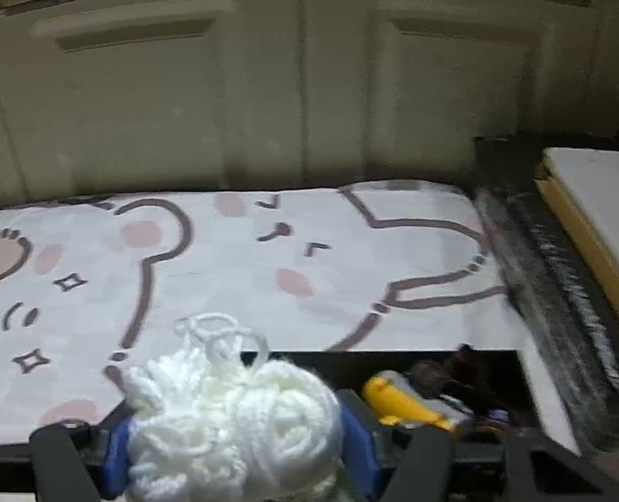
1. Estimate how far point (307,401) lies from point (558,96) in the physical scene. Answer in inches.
22.6 in
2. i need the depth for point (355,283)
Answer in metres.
0.478 m
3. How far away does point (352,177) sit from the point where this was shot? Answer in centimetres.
61.0 cm
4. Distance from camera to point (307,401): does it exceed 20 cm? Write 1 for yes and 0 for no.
0
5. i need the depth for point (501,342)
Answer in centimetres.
42.4 cm
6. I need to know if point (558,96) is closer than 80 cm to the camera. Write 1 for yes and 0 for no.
1
